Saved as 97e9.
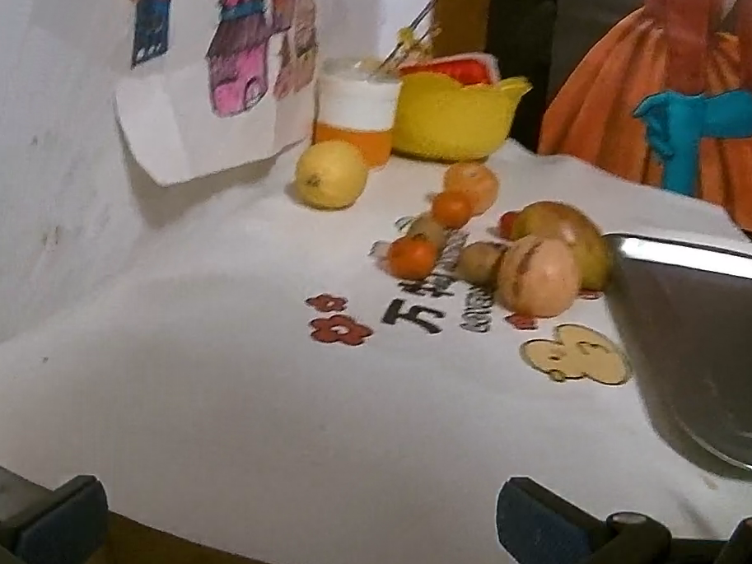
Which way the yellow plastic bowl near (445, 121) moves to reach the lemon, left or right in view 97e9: left.
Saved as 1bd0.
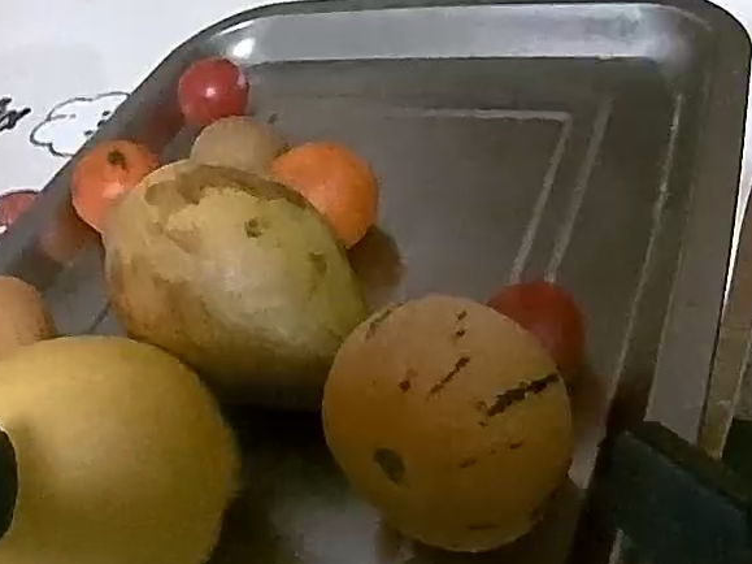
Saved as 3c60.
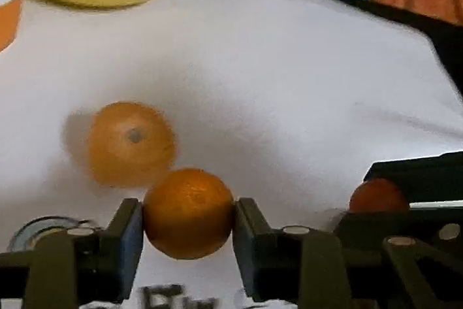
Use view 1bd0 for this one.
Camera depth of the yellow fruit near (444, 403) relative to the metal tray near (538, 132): closer.
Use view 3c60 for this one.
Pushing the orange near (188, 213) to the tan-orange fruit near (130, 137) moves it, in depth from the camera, farther
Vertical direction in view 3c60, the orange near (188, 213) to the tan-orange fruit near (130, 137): up.
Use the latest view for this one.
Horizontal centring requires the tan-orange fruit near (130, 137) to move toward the right.
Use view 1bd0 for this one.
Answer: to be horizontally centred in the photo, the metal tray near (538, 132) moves left.
